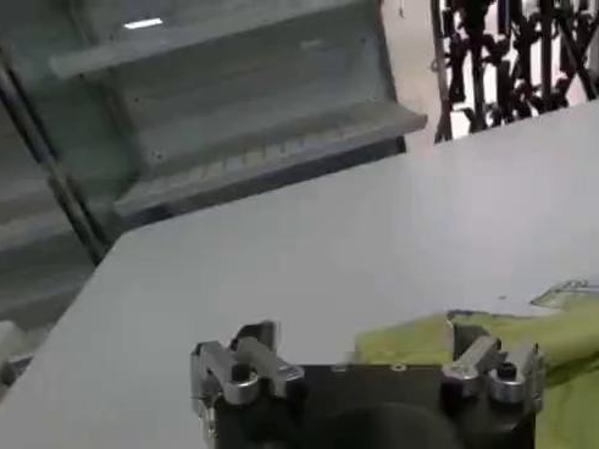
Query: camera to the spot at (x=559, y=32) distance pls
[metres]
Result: The spot at (x=559, y=32) sits about 1.26 m away.
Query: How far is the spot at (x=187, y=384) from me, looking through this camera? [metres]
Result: Estimated at 0.35 m.
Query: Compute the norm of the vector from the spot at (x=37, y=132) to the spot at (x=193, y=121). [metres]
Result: Roughly 0.54 m.
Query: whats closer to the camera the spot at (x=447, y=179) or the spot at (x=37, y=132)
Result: I'd say the spot at (x=447, y=179).
